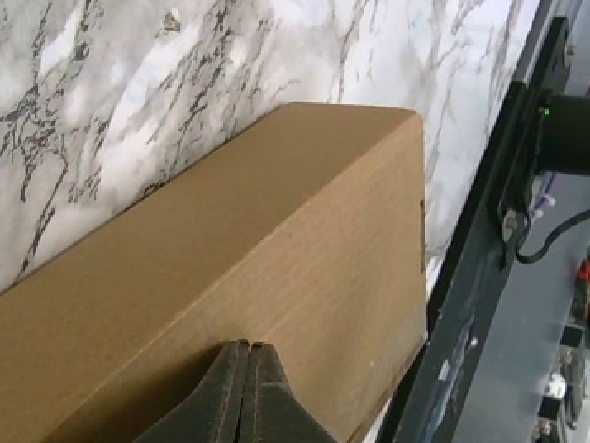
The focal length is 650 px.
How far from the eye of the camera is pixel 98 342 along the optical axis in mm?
127

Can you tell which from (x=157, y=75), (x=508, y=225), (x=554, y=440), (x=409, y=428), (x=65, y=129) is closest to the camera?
(x=65, y=129)

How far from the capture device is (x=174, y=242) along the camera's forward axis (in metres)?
0.158

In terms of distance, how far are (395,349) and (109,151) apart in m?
0.121

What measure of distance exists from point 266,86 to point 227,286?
10.4 centimetres

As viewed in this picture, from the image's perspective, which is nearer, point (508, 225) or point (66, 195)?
point (66, 195)

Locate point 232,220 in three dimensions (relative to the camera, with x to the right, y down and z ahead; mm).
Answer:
(-16, 0, 164)

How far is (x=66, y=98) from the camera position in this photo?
6.23 inches

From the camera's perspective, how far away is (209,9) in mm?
197

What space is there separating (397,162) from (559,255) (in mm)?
639

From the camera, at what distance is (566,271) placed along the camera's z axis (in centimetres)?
83.3

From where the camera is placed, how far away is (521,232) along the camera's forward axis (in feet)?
1.838

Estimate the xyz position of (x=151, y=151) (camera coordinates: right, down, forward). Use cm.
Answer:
(-4.1, -2.0, 18.5)

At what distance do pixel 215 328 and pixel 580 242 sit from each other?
84.5 centimetres

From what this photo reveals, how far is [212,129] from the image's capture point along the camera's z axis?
0.207m

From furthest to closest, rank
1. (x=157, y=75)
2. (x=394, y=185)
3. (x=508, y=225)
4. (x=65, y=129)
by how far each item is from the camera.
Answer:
(x=508, y=225)
(x=394, y=185)
(x=157, y=75)
(x=65, y=129)

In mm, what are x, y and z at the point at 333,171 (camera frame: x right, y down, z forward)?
(10, -14, 181)

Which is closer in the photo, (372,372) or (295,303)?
(295,303)

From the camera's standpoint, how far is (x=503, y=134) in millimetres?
499

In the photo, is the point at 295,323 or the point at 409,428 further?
the point at 409,428

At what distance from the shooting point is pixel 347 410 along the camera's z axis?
205 millimetres

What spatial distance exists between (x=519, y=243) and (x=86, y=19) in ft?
1.582
